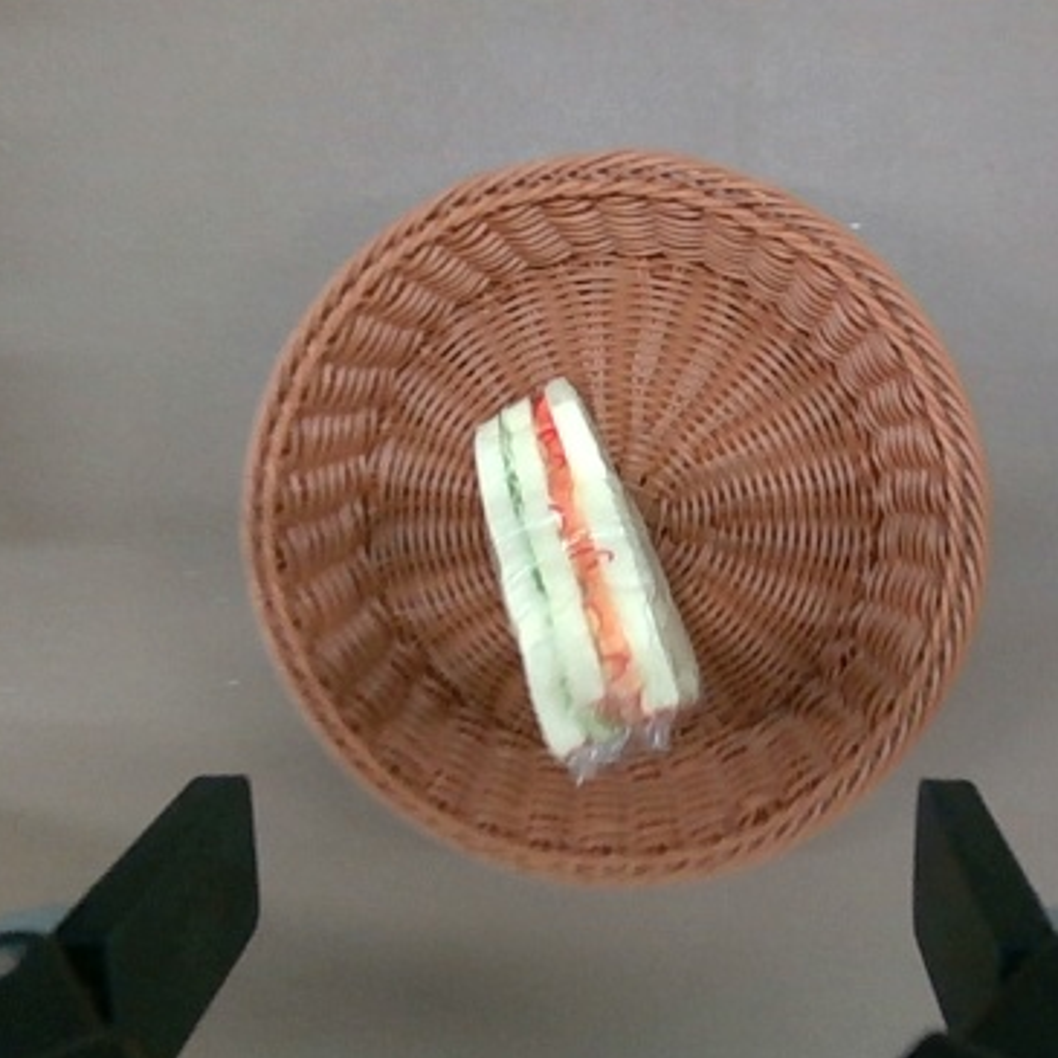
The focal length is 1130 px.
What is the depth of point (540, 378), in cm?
47.3
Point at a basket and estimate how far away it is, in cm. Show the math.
Location: (775, 398)
Edge pixels: (247, 518), (984, 518)
Size in pixels = 984 − 247 = 737 px
Real size ≈ 29.0 cm
Distance from the camera = focal length × real size / size in pixels = 1130 × 29.0 / 737 = 44.5 cm
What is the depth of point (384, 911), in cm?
51.8
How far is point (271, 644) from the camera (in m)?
0.449
